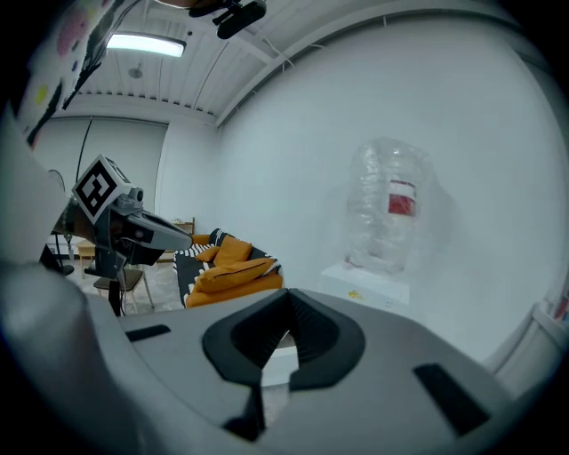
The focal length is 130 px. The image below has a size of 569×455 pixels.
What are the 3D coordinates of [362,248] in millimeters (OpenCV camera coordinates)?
(241, 83, 411)

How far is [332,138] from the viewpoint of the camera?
2.372 ft

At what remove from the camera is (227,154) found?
1932 mm

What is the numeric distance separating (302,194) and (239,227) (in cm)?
93.1

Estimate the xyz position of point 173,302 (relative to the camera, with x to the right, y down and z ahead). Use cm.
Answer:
(-117.9, 80.5, 99.0)

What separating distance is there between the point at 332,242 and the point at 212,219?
88.45 inches

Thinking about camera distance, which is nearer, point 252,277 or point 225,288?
point 225,288

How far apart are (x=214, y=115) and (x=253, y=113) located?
152.8cm

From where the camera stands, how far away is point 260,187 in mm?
1214

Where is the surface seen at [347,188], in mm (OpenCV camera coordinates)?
(307, -186, 673)

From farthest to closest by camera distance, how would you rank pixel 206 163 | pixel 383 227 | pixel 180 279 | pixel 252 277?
pixel 206 163 → pixel 180 279 → pixel 252 277 → pixel 383 227

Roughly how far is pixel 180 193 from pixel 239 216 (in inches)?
59.03

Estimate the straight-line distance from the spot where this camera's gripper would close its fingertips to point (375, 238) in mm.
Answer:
382

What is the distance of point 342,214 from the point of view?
0.692m

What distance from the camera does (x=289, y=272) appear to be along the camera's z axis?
95.3 centimetres

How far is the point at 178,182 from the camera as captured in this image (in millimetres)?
1912

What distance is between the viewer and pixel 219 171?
2.149 metres

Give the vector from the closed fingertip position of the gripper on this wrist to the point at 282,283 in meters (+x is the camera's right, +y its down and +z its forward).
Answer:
(-0.052, 0.427, 0.903)

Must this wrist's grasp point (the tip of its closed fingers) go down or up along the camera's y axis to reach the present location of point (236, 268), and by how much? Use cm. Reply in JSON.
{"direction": "down", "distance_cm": 22.0}

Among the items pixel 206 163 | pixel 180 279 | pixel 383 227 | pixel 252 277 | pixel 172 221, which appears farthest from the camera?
pixel 206 163

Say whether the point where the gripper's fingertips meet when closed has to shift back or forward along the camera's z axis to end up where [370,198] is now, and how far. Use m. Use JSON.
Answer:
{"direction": "forward", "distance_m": 0.274}

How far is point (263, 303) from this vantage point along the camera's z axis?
0.269 feet

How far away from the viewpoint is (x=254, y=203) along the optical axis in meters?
1.279

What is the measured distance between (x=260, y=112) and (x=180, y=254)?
202.5cm

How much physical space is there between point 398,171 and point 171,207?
2816 millimetres

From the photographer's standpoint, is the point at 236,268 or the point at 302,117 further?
the point at 302,117

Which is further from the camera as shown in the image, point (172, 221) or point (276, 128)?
point (172, 221)
